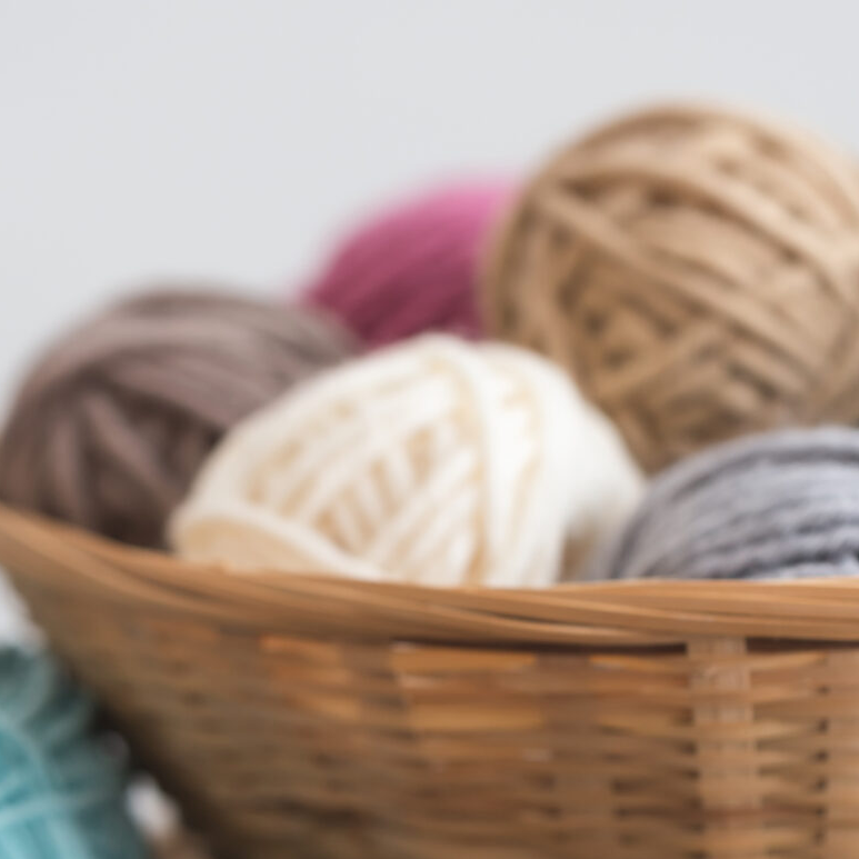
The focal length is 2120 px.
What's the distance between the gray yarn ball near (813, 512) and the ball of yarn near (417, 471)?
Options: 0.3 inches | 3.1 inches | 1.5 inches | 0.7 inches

3.1 inches

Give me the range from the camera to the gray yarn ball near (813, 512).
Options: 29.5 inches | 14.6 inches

14.6 inches

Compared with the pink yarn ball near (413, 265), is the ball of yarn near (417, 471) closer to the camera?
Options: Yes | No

Yes

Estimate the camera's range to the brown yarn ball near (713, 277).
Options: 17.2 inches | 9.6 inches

17.2 inches

